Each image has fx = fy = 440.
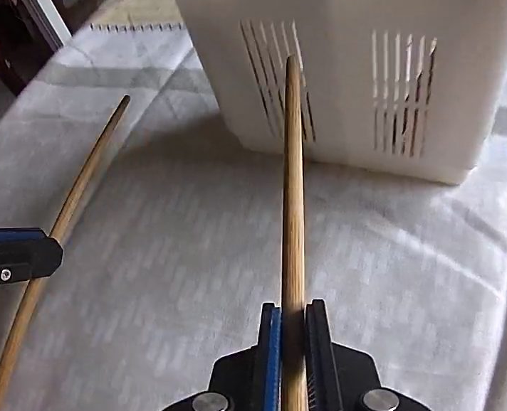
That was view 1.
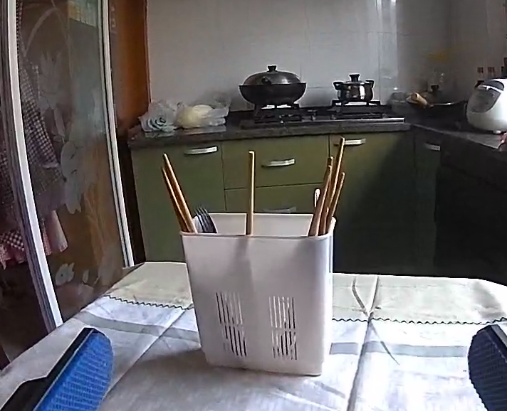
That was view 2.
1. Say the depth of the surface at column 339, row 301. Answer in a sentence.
The camera depth at the surface at column 339, row 301 is 58.0 centimetres.
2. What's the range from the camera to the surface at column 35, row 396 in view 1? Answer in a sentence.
From where the picture was taken, the surface at column 35, row 396 in view 1 is about 20.4 centimetres away.
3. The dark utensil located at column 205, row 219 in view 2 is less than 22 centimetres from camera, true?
no
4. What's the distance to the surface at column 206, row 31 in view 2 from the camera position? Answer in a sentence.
The depth of the surface at column 206, row 31 in view 2 is 227.3 centimetres.
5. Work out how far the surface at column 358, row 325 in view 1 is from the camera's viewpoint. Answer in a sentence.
The camera depth at the surface at column 358, row 325 in view 1 is 18.9 centimetres.
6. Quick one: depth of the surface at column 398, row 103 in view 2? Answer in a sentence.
The depth of the surface at column 398, row 103 in view 2 is 231.9 centimetres.
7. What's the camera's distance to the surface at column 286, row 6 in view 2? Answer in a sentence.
Measured from the camera, the surface at column 286, row 6 in view 2 is 224.8 centimetres away.
